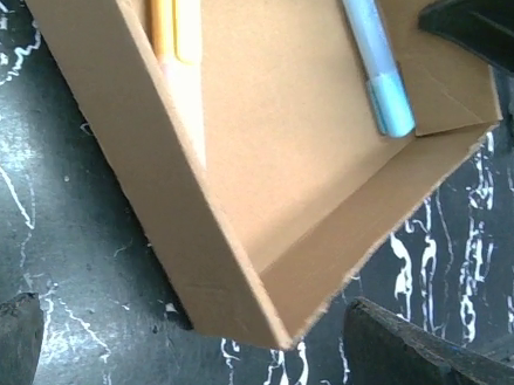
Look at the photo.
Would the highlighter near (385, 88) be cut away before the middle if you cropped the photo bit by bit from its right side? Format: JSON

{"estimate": "yes"}

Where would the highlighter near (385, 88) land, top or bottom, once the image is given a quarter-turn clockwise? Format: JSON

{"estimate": "bottom"}

